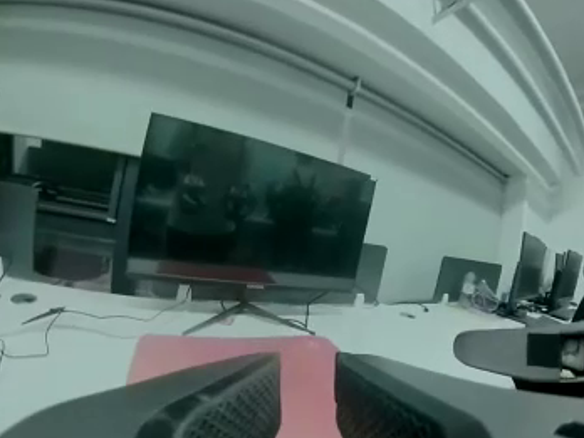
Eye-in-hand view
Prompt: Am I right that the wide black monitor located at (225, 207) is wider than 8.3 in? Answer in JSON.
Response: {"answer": true}

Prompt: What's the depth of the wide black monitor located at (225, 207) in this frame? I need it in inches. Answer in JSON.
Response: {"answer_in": 22.8}

